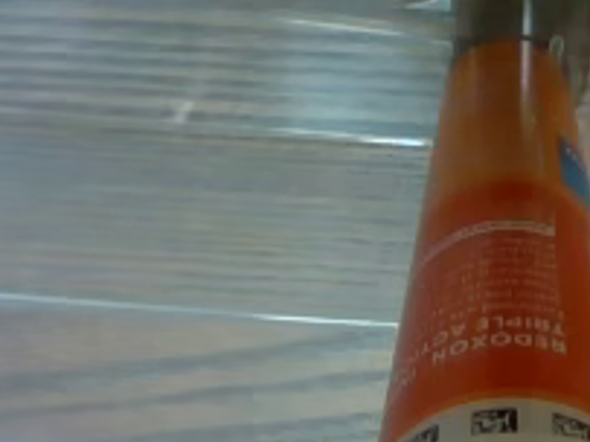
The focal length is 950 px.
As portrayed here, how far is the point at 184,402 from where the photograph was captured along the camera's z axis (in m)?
0.26

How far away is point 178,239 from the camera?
0.24m

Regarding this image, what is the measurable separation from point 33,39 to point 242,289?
0.243 feet

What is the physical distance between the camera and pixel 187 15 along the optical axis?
8.40 inches

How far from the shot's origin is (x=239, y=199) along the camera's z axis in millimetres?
230

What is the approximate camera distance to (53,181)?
9.46 inches

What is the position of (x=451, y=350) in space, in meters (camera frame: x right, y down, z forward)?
(0.016, 0.013, 0.094)

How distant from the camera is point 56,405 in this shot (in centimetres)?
27.1

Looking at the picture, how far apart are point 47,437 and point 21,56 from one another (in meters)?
0.11

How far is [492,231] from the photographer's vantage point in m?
0.12

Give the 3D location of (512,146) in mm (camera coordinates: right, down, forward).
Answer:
(32, -11, 138)

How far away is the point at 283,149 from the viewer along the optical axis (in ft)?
0.73

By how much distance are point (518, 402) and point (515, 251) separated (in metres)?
0.03

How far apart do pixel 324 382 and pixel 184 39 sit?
0.09 m

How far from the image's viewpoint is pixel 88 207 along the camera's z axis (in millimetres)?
241

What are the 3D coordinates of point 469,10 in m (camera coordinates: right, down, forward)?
(0.037, -0.045, 0.196)
